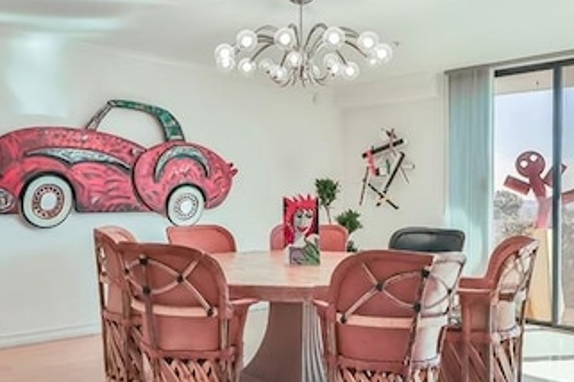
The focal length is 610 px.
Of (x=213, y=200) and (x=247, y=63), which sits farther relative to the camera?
(x=213, y=200)

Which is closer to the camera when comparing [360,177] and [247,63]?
[247,63]

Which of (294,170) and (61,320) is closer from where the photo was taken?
(61,320)

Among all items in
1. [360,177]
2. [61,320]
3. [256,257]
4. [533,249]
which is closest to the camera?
[533,249]

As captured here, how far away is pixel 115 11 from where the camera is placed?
3993mm

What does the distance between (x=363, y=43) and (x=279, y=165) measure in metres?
3.16

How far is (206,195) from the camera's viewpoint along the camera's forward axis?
5.68 meters

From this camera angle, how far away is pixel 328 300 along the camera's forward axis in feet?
8.47

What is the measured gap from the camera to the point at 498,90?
603 centimetres

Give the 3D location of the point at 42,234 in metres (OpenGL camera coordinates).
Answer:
(-1.94, -0.35, -4.65)

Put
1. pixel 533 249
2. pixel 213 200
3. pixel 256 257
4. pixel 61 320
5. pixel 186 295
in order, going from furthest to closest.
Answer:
pixel 213 200 > pixel 61 320 > pixel 256 257 > pixel 533 249 > pixel 186 295

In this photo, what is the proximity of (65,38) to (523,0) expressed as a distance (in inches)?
128

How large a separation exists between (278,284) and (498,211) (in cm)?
388

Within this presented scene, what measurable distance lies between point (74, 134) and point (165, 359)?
8.88ft

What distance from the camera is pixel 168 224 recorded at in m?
5.42

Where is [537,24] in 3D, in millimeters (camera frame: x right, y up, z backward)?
(1734, 1155, -4474)

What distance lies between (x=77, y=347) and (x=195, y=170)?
1932 millimetres

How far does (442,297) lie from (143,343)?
136 cm

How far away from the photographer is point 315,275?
3.01 m

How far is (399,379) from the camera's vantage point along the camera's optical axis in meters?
2.47

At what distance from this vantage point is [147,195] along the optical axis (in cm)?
523

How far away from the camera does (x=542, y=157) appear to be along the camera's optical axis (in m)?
5.71

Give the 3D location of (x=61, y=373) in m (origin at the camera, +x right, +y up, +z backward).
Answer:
(-1.45, -1.18, -3.73)
